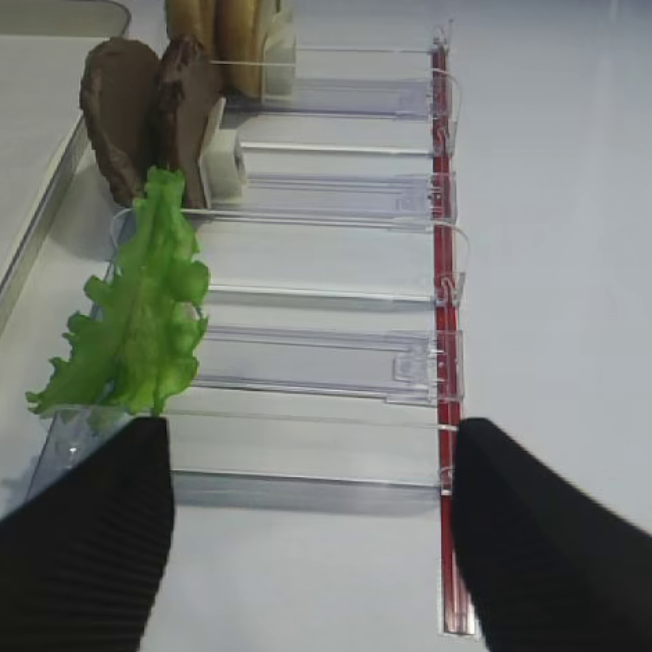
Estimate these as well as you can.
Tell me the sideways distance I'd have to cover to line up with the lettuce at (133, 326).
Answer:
Left 69 mm.
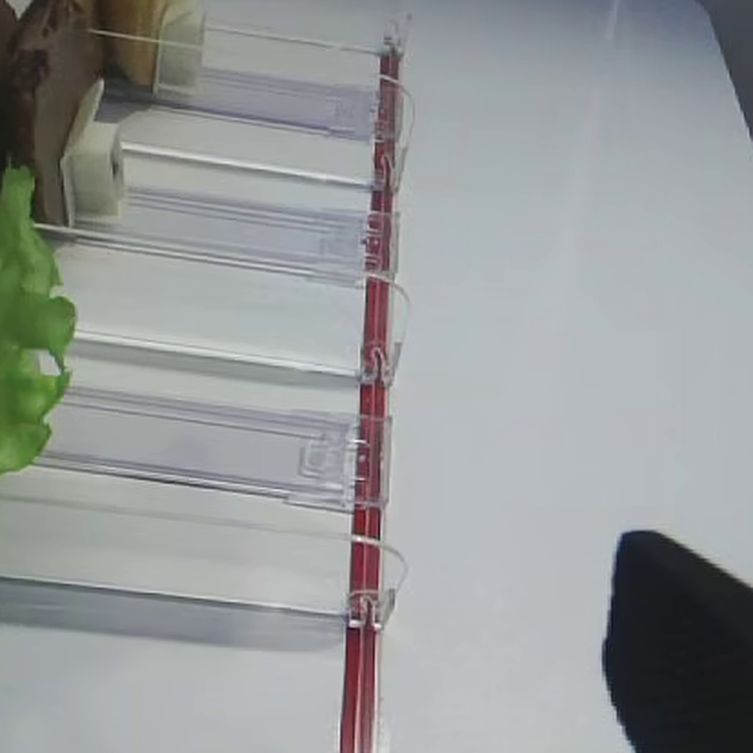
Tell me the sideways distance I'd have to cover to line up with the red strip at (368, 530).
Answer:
Right 25 mm.
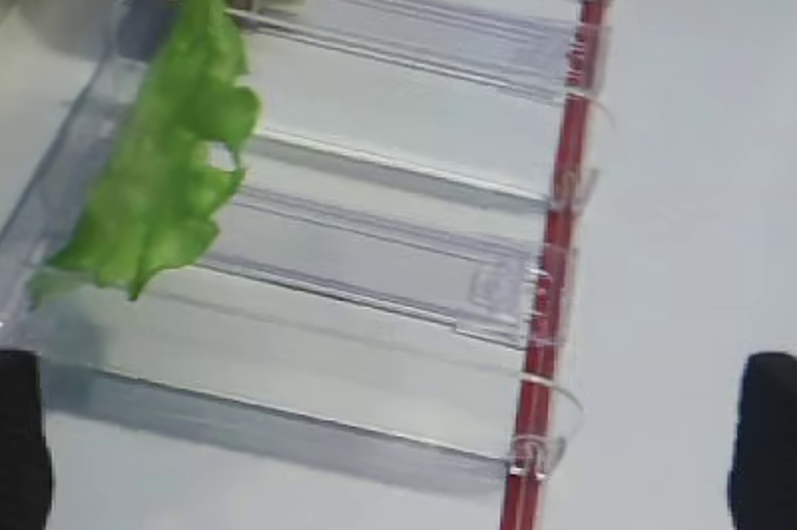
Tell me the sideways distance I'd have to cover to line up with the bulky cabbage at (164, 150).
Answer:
Left 62 mm.
